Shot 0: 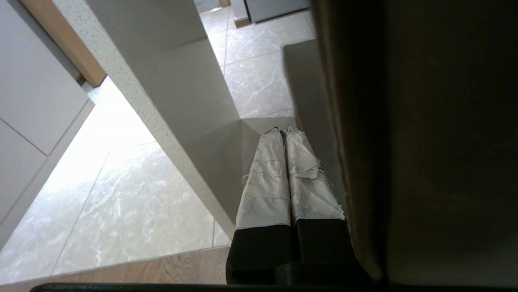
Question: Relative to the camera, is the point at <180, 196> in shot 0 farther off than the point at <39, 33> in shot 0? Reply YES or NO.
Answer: NO

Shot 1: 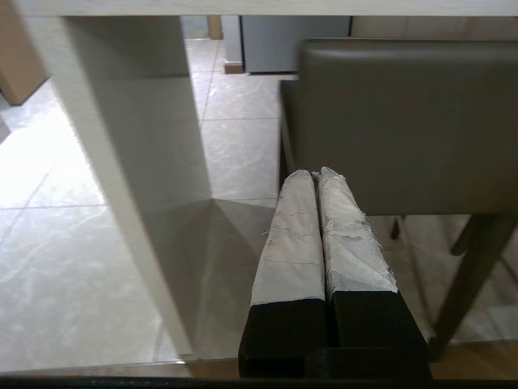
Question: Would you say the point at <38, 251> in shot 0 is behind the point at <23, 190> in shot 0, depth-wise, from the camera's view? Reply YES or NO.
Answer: NO

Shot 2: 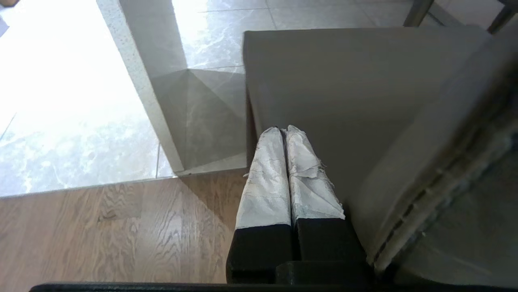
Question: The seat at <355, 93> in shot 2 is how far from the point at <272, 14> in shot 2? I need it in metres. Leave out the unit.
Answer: 1.451

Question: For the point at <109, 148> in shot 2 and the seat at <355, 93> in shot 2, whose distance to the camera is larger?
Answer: point at <109, 148> in shot 2

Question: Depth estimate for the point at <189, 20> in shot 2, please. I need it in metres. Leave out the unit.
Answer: 1.545

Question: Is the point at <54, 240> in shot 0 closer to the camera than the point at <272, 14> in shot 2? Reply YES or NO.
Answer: YES

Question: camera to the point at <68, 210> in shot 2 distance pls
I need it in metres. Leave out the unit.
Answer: 0.852

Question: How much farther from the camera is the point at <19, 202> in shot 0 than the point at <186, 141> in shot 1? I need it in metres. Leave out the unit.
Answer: 0.290

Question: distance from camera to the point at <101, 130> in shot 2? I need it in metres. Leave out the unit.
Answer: 1.042

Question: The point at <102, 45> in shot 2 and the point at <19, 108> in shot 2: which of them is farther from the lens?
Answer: point at <102, 45> in shot 2

